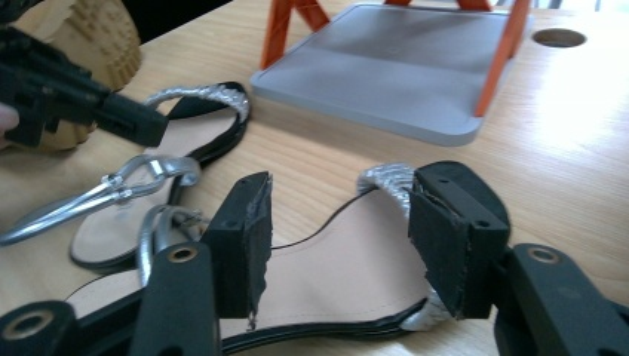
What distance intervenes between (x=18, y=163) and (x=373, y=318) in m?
0.380

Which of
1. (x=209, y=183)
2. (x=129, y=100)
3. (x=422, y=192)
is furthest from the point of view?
(x=209, y=183)

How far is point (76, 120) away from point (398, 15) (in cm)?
39.5

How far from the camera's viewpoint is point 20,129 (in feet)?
0.588

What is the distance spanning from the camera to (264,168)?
26.9 centimetres

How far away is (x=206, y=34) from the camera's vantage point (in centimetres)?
50.8

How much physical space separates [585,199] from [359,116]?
0.566 feet

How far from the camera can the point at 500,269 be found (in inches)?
2.84

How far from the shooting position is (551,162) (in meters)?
0.231

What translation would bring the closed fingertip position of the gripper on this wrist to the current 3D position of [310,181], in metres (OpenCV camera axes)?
(-0.011, -0.003, 0.139)

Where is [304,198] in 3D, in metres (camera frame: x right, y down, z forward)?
(-0.007, 0.015, 0.240)

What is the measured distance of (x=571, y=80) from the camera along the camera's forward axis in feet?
0.966

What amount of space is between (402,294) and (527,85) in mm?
253

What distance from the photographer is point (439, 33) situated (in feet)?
1.242

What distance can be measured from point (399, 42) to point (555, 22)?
0.184 meters

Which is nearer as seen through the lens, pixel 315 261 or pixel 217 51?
pixel 315 261

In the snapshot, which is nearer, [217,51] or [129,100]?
[129,100]

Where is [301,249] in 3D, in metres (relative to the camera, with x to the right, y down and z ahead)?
(-0.007, 0.042, 0.188)

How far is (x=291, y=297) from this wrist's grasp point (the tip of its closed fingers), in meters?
0.087

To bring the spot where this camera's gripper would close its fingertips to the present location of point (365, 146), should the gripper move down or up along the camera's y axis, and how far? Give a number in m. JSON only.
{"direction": "up", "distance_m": 0.033}

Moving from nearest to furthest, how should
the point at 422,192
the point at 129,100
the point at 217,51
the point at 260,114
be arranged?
the point at 422,192 < the point at 129,100 < the point at 260,114 < the point at 217,51

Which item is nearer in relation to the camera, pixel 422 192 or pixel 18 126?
pixel 422 192

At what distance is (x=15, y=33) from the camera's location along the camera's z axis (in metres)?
0.212

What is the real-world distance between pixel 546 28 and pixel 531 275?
0.429 metres

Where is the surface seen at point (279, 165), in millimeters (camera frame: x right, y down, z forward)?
(-28, -10, 270)

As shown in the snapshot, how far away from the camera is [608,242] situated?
18.3cm

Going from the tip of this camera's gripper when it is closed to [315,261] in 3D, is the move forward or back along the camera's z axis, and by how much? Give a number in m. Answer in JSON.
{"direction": "forward", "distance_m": 0.074}
